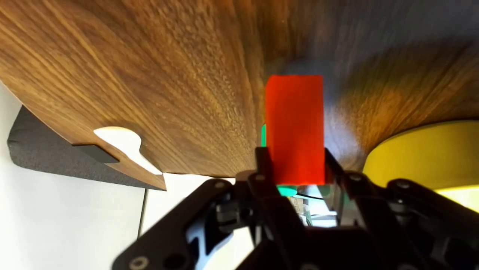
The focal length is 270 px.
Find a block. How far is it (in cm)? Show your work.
Location: (295, 123)
Opposite edges: (291, 75), (298, 185)
Size in the image = √((298 - 291)² + (185 - 75)²) = 110 px
Physical size ≈ 6.1 cm
Distance = focal length · physical size / size in the image = 270 · 6.1 / 110 = 15.0 cm
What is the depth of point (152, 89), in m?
0.201
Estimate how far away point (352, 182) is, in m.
0.123
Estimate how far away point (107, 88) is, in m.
0.200
